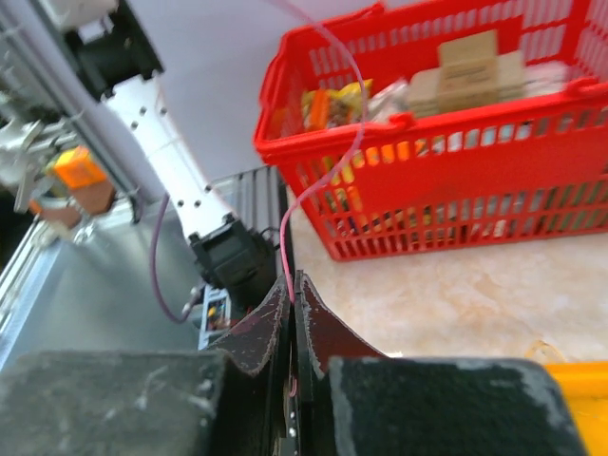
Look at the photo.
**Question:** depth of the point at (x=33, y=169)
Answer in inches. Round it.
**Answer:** It's 25 inches away.

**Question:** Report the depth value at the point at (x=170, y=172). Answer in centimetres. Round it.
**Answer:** Approximately 42 centimetres.

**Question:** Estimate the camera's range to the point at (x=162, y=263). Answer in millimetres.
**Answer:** Roughly 654 millimetres.

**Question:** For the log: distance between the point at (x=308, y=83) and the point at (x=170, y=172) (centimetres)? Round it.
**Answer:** About 30 centimetres apart.

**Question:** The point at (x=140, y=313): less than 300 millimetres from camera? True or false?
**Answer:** false

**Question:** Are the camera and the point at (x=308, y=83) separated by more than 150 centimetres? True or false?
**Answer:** false

